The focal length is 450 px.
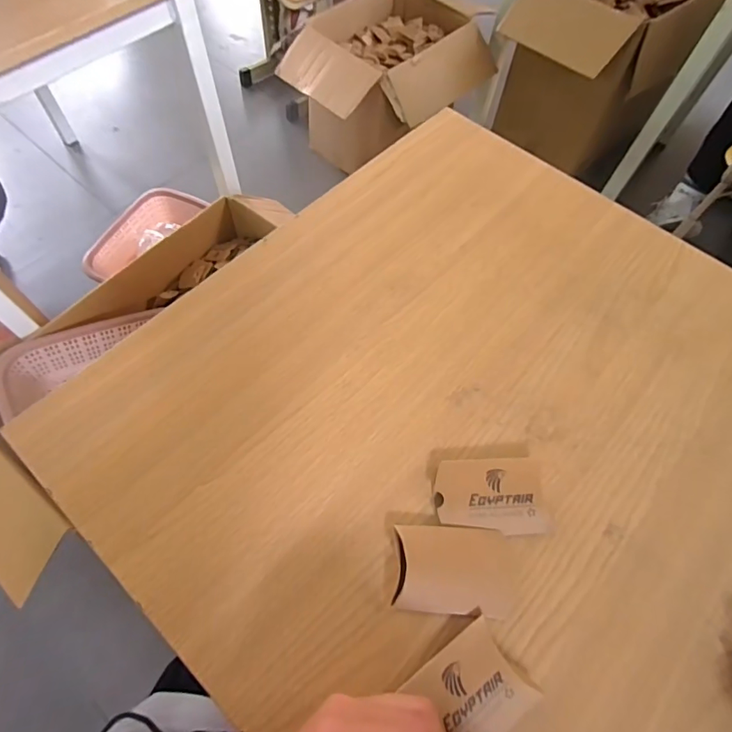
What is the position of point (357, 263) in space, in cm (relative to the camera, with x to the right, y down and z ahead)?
(-1.0, -10.2, 46.1)

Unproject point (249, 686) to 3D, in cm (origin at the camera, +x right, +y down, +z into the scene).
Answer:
(-7.7, 21.1, 28.2)

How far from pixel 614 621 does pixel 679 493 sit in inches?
4.76

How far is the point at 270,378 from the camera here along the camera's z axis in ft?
1.29

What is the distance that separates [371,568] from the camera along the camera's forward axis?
32.1 cm

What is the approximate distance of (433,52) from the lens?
1.30m

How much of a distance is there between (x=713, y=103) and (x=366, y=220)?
5.826 feet

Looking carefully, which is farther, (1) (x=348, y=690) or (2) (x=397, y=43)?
(2) (x=397, y=43)

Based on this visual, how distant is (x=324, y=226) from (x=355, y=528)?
0.30m

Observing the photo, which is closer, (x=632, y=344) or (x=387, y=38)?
(x=632, y=344)

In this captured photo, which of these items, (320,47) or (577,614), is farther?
(320,47)

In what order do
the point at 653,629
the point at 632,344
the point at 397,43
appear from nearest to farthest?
the point at 653,629, the point at 632,344, the point at 397,43

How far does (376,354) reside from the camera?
41.1 cm

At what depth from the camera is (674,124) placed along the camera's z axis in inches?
68.69

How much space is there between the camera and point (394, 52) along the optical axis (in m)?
1.45

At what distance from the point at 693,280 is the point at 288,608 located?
1.608ft

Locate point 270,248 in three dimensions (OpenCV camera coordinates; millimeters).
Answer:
(-98, -118, 460)

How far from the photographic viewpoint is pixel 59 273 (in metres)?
1.34

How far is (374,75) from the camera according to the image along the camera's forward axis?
1292 mm

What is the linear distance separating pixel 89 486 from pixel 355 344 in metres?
0.25

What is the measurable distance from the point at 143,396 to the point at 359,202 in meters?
0.30

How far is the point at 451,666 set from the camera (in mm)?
286

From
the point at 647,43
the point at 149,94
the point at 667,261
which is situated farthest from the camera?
the point at 149,94
